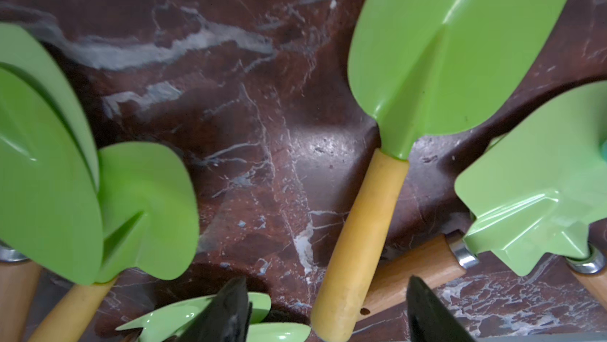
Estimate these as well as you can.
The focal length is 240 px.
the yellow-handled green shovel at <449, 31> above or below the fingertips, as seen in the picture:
above
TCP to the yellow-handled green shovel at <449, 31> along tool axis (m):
0.039
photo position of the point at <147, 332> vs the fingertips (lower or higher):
lower
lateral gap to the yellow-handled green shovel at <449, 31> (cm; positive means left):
-4.7
